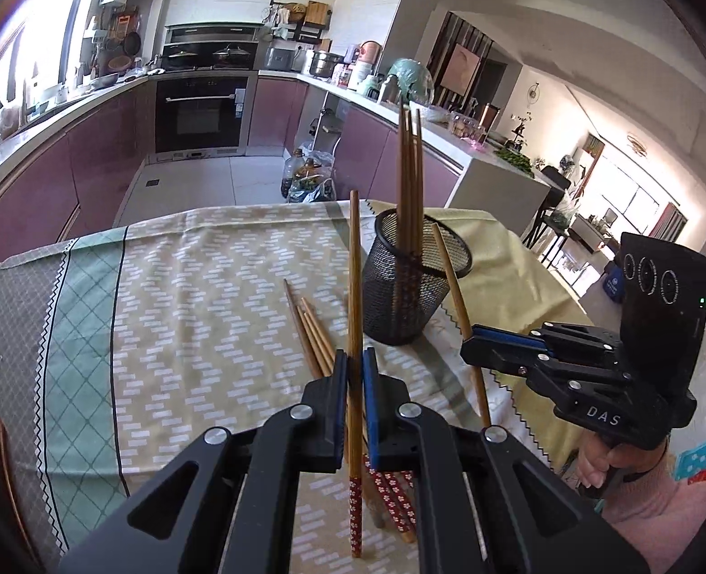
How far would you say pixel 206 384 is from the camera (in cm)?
18.2

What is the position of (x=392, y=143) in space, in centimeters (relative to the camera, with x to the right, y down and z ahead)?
(15.3, -55.1, 96.3)

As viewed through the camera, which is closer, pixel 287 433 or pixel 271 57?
pixel 287 433

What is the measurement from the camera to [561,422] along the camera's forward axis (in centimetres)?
23.1

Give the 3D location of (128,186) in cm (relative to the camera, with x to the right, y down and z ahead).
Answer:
(-151.7, -67.5, 132.8)

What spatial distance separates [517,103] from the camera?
328.9cm

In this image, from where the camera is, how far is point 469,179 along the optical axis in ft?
2.350

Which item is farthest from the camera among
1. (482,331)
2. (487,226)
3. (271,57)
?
(271,57)

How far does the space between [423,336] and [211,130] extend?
2384 millimetres

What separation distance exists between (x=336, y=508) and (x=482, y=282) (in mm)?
344

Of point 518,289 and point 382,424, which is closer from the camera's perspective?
point 382,424

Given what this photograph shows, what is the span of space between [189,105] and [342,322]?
231.8cm

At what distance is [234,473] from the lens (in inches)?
2.41

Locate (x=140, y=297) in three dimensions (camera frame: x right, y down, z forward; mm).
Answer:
(-202, 10, 208)

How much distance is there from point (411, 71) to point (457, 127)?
0.800 metres

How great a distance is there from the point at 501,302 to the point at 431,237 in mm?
181

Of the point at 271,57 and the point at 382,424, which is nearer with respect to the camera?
the point at 382,424

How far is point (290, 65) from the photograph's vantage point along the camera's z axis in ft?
5.807

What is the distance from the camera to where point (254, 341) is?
0.729ft

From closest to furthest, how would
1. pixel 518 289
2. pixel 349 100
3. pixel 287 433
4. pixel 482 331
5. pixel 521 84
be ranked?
pixel 287 433 < pixel 482 331 < pixel 518 289 < pixel 349 100 < pixel 521 84

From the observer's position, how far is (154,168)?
66.72 inches

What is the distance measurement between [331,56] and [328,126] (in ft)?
2.217

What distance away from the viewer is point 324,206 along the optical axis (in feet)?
1.266
